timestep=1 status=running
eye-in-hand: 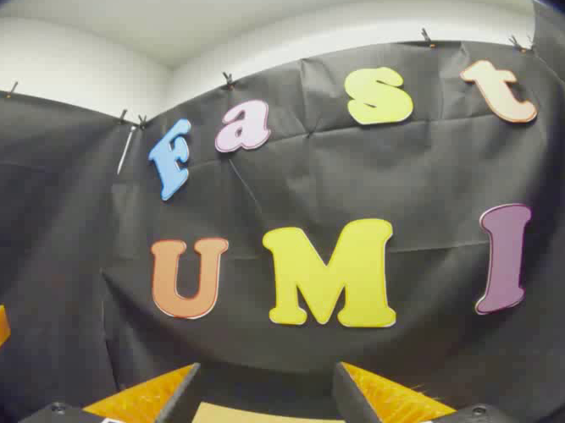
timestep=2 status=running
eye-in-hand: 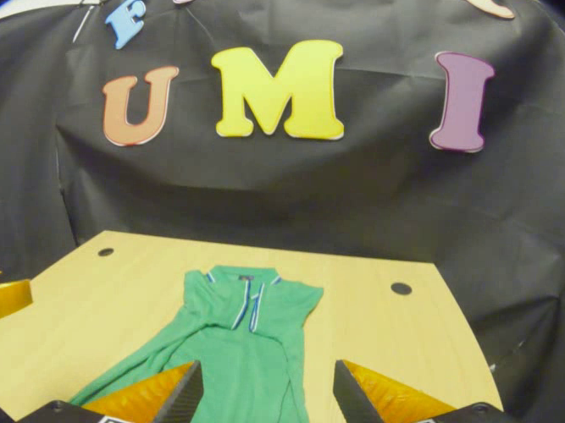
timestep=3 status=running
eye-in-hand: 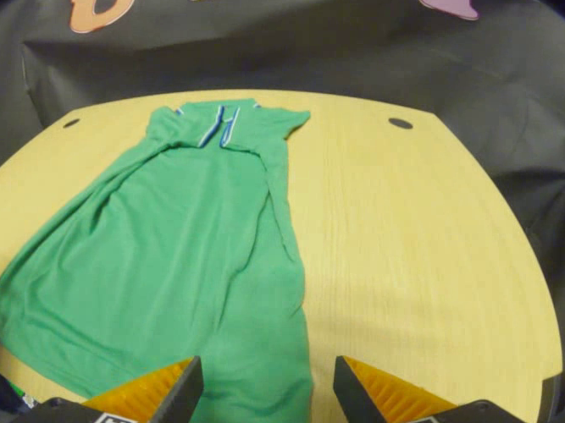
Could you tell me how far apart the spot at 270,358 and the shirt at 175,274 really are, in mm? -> 113 millimeters.
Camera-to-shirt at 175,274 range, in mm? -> 214 millimeters.
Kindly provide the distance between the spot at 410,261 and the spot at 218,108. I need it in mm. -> 457 millimeters.
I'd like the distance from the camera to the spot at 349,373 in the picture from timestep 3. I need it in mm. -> 114 millimeters.
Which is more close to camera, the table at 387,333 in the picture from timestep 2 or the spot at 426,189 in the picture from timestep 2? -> The table at 387,333 in the picture from timestep 2.
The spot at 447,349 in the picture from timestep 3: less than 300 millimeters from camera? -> Yes.
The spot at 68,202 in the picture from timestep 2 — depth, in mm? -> 863 millimeters.
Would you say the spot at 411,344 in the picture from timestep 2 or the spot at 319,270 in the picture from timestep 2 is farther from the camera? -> The spot at 319,270 in the picture from timestep 2.
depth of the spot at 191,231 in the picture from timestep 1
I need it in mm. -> 895 millimeters.
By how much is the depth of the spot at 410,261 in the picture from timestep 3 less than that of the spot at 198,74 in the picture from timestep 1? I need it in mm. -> 1544 millimeters.
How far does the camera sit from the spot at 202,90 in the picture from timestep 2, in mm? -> 690 millimeters.
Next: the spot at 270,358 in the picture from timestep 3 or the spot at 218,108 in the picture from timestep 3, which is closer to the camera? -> The spot at 270,358 in the picture from timestep 3.
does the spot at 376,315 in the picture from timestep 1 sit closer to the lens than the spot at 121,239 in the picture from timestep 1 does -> Yes.
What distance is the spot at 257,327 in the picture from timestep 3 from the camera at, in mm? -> 182 millimeters.
